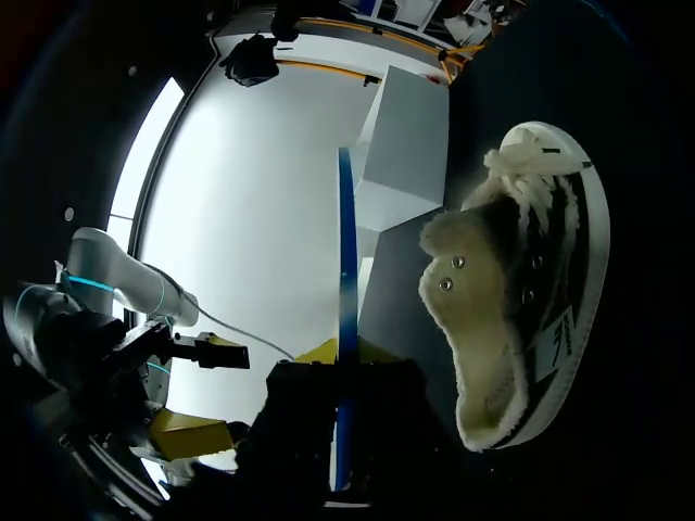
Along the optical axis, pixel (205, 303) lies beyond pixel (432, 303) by 133.4 cm.
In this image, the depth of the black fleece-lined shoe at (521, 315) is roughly 7.6 cm.
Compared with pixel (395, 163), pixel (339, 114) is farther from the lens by 120.3 cm.
